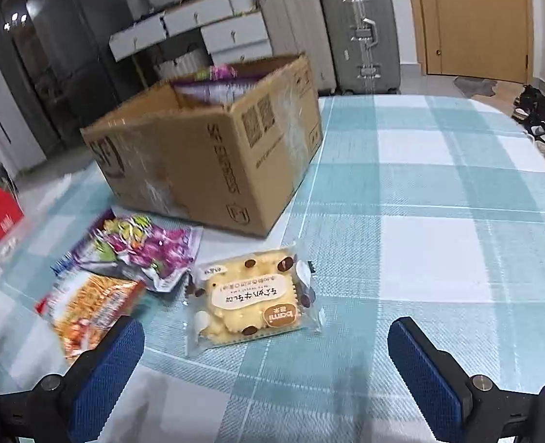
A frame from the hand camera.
<question>How far from the camera would you say point column 379, row 29 is?
A) 1.293 m B) 0.798 m</question>
<answer>A) 1.293 m</answer>
<question>I need to know if point column 342, row 165 is closer than 0.73 m to the camera.
A) Yes B) No</question>
<answer>A) Yes</answer>
<question>Tell me how far into the scene point column 400, row 430 sits, measured from the camera.
A) 0.087 m B) 0.123 m</question>
<answer>B) 0.123 m</answer>
<question>From this vantage point, how far off is point column 167, row 29?
A) 1.516 m B) 3.181 m C) 0.723 m D) 6.673 m</question>
<answer>A) 1.516 m</answer>
<question>Which is closer: point column 292, row 121, point column 485, row 268?
A) point column 292, row 121 B) point column 485, row 268</question>
<answer>B) point column 485, row 268</answer>
<question>How distant is point column 342, row 165 from point column 40, row 98?
A) 4.968 m B) 3.115 m C) 7.924 m</question>
<answer>B) 3.115 m</answer>
